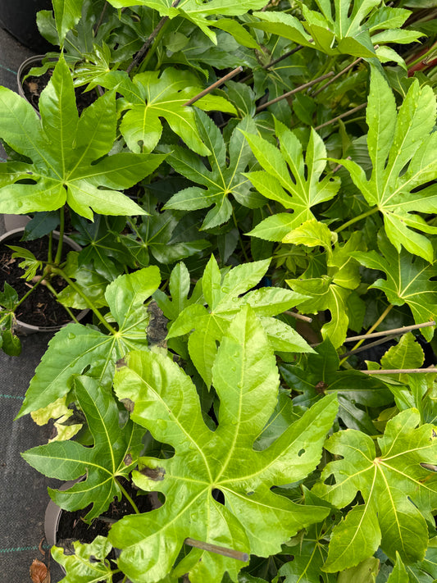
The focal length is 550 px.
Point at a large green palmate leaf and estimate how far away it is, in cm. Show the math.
Location: (94, 341)
Endpoints: (19, 415), (160, 277)
Size in pixels = √((160 - 19)² + (415 - 277)²) = 197 px
Actual size ≈ 23.8 cm
Distance = focal length × actual size / size in pixels = 550 × 23.8 / 197 = 66.4 cm
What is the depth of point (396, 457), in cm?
65.9
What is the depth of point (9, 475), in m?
0.968
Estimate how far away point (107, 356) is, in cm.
66.9
